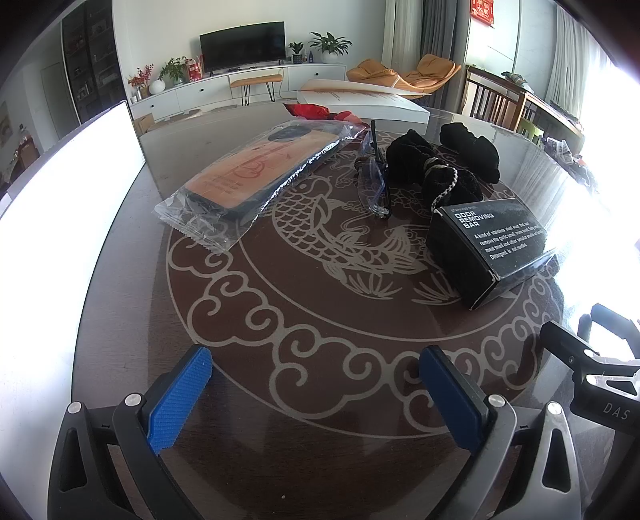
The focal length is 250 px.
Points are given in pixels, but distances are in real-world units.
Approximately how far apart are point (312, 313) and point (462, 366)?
81mm

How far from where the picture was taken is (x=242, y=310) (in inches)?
4.77

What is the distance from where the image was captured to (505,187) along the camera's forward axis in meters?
0.203

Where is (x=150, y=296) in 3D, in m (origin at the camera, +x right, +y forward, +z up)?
(-0.100, 0.125, -0.012)

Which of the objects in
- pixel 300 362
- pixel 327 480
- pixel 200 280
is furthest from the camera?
pixel 200 280

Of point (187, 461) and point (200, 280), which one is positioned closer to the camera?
point (187, 461)

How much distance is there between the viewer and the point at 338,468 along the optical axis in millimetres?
78

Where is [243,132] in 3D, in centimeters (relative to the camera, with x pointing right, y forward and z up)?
(-9.0, 26.2, 18.0)

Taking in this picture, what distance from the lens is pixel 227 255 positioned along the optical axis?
5.63 inches

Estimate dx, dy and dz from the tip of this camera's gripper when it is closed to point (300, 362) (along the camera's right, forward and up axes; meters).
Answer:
(-0.006, -0.025, -0.004)

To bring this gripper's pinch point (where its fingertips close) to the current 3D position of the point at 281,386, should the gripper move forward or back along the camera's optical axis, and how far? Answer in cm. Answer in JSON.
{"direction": "back", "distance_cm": 3.1}

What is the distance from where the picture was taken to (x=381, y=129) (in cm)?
26.3

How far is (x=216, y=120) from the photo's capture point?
0.307 metres

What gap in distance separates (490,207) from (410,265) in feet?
0.231

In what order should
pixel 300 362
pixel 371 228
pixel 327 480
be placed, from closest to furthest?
pixel 327 480
pixel 300 362
pixel 371 228

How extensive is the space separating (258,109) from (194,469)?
0.433 meters

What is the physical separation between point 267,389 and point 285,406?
0.036 ft

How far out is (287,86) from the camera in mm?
1759

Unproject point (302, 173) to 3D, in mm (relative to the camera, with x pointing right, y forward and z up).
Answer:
(-10, 186, 83)

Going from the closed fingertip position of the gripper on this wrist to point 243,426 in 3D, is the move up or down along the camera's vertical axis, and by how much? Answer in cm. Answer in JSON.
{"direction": "down", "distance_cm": 2.9}

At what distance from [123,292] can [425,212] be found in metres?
0.221

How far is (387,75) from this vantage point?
115.2cm

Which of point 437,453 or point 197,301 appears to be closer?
point 437,453

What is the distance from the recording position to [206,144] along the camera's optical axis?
0.248 meters

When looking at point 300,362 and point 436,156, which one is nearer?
point 300,362

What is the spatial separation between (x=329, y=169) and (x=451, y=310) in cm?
14.9

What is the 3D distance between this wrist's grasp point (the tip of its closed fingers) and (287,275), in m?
0.038
